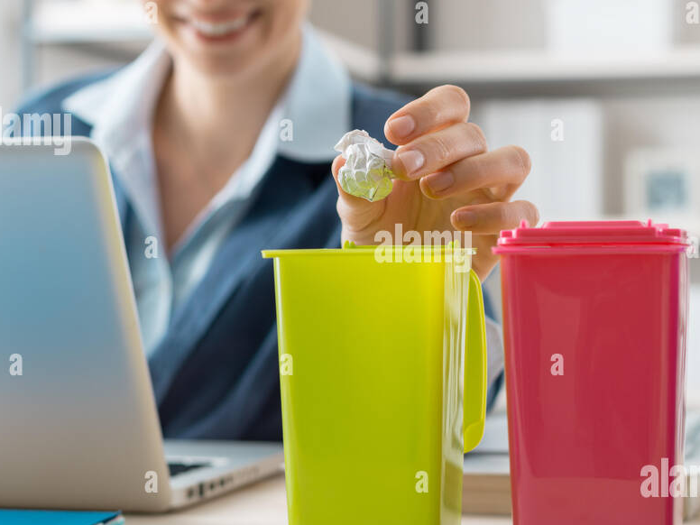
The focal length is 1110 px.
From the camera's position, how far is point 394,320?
22.7 inches

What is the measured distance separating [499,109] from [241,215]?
130 cm

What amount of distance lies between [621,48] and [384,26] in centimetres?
59

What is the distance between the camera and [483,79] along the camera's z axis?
8.97ft

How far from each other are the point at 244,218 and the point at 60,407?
30.7 inches

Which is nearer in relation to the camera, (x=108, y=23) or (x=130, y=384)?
(x=130, y=384)

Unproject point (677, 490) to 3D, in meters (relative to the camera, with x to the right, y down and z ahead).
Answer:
(0.16, 0.11, 0.54)

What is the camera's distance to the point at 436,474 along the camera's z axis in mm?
580

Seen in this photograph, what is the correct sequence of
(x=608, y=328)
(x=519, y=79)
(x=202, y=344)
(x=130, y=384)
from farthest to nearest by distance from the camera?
(x=519, y=79)
(x=202, y=344)
(x=130, y=384)
(x=608, y=328)

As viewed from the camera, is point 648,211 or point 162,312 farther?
point 648,211

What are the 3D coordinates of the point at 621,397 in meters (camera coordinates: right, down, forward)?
(0.14, 0.07, 0.54)

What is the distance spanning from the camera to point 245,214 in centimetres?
154

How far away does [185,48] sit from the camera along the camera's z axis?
66.2 inches

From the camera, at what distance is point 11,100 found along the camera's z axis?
7.84 feet

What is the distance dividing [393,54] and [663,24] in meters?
0.67

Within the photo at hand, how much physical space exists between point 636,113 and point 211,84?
4.71 feet

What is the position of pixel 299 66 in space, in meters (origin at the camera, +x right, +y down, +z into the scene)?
(-0.07, -0.29, 1.66)

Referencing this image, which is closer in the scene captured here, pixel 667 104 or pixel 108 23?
pixel 108 23

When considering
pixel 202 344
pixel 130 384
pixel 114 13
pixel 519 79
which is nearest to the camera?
pixel 130 384

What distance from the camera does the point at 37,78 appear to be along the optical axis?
240 centimetres

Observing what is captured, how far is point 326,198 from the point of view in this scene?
4.95ft

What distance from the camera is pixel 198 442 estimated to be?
123 cm

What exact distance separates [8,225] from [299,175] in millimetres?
814
